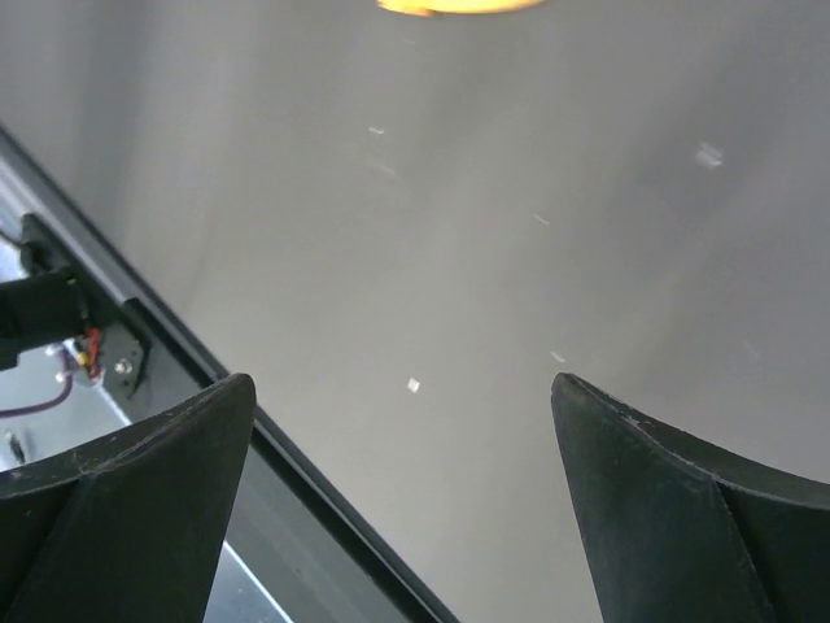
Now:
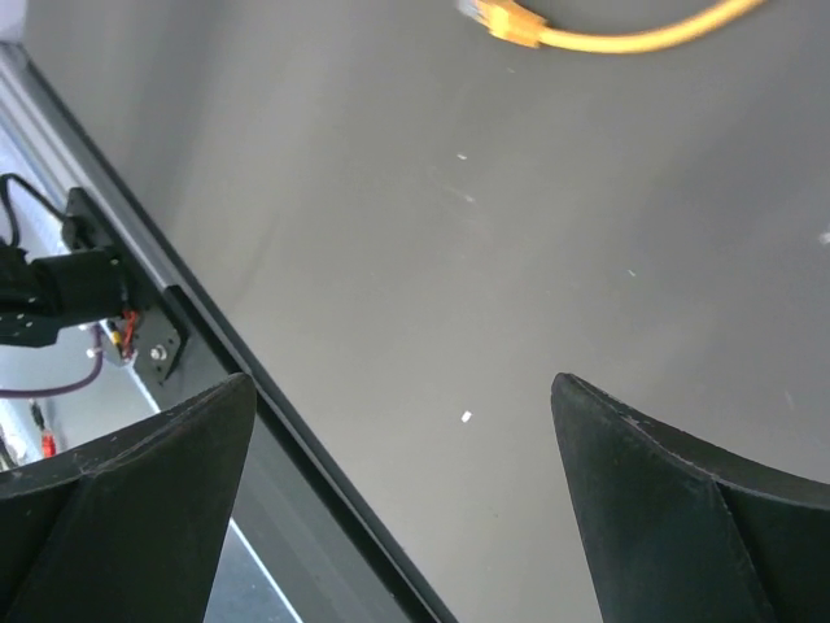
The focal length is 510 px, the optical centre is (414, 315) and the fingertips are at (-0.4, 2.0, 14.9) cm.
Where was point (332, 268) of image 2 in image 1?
[274, 257]
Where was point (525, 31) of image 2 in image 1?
[417, 2]
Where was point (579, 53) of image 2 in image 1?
[479, 16]
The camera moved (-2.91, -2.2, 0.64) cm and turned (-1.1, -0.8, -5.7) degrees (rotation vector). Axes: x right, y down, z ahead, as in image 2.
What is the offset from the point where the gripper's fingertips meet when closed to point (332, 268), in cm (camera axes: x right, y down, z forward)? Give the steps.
Match in image 1: (274, 257)
Lens distortion: small
With the camera's turn undone = (274, 257) rotated by (1.1, 0.8, 5.7) degrees = (288, 234)
Parallax in x = 288 - 332 = -44 px
Pixels from centre = 288 - 414 = -126 px
Depth = (focal length * move right - pixels from centre * move ahead) / parallax = (510 * (-2.91) - (-126) * 0.64) / (-44) = (-1484.1 - (-80.64)) / (-44) = -1403.46 / (-44) = 31.9 cm
Right of the camera = (x - centre x) * depth / focal length = (332 - 414) * 31.9 / 510 = -5.1 cm
Down from the camera = (y - centre y) * depth / focal length = (268 - 315) * 31.9 / 510 = -2.9 cm
Offset = (right, down, depth) - fingertips = (-5.1, -2.9, 31.9) - (-0.4, 2.0, 14.9) = (-4.7, -4.9, 17.0) cm
Between the fingers? no
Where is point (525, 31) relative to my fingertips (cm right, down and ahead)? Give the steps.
Match in image 1: (417, 2)
Lens distortion: small
With the camera's turn undone = (417, 2) rotated by (1.1, 0.8, 5.7) degrees = (456, -10)
Parallax in x = 456 - 525 = -69 px
Pixels from centre = 456 - 414 = 42 px
Depth = (focal length * move right - pixels from centre * move ahead) / parallax = (510 * (-2.91) - 42 * 0.64) / (-69) = (-1484.1 - 26.88) / (-69) = -1510.98 / (-69) = 21.9 cm
Right of the camera = (x - centre x) * depth / focal length = (525 - 414) * 21.9 / 510 = 4.8 cm
Down from the camera = (y - centre y) * depth / focal length = (31 - 315) * 21.9 / 510 = -12.2 cm
Offset = (right, down, depth) - fingertips = (4.8, -12.2, 21.9) - (-0.4, 2.0, 14.9) = (5.2, -14.2, 7.0) cm
Between the fingers? no
